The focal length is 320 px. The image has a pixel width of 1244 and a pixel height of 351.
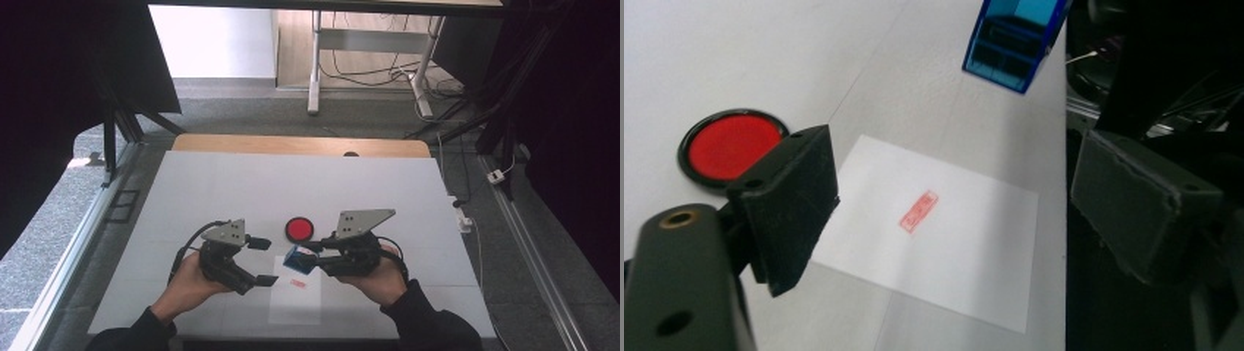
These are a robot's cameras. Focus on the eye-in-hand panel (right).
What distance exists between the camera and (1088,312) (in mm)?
209

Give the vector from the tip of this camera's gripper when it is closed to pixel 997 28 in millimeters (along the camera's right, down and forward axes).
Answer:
(15, -64, 12)

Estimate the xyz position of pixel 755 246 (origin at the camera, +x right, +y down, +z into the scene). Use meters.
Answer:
(-0.042, 0.017, 0.074)

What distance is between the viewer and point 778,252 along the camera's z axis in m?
0.08

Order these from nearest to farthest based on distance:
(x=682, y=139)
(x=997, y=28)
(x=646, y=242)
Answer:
1. (x=646, y=242)
2. (x=997, y=28)
3. (x=682, y=139)

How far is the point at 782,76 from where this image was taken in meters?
0.27

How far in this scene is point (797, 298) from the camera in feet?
0.58

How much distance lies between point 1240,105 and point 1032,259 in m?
0.84

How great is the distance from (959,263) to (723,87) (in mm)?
232

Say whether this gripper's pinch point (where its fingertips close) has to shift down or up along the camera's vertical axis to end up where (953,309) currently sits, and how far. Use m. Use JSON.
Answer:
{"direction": "down", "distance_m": 0.074}

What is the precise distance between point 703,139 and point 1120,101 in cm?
44.7

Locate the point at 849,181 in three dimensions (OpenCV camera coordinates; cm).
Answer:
(-5.9, 0.5, 22.5)

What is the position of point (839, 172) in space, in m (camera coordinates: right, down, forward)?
(-0.067, -0.002, 0.228)

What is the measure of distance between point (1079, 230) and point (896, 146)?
158 millimetres

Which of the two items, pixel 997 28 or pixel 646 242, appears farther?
pixel 997 28

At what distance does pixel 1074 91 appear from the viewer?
808 millimetres

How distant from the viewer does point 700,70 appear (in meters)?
0.26

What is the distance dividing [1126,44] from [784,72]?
1.196 ft

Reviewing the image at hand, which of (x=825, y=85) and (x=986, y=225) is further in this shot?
(x=825, y=85)

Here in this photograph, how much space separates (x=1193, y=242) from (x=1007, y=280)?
0.15m

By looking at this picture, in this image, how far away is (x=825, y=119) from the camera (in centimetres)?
25.3

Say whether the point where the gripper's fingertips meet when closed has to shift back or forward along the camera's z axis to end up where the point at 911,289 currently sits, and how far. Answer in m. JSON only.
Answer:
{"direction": "forward", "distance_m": 0.079}

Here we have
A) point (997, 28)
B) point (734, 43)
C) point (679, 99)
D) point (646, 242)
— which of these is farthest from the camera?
point (734, 43)

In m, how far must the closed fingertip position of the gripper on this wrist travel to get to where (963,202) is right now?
0.12

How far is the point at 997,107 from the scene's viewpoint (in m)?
0.30

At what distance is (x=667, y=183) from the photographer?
20.2 centimetres

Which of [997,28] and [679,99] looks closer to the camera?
[997,28]
